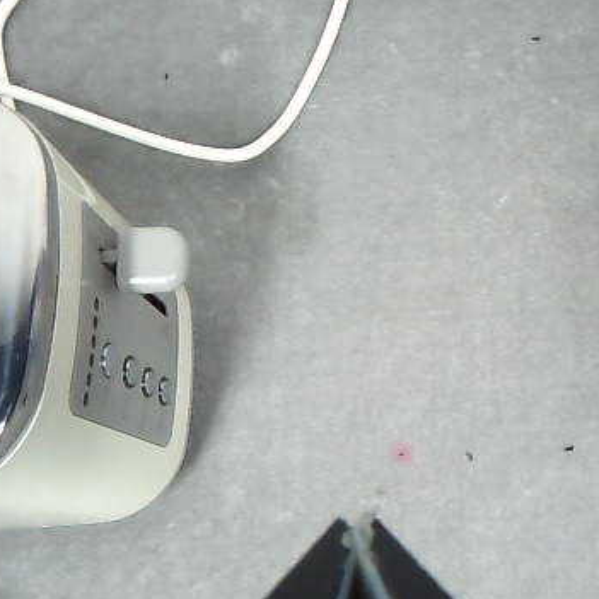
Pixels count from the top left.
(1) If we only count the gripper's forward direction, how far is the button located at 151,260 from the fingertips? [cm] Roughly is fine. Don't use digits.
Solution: Nineteen centimetres.
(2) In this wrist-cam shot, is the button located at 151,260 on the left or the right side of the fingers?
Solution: Left.
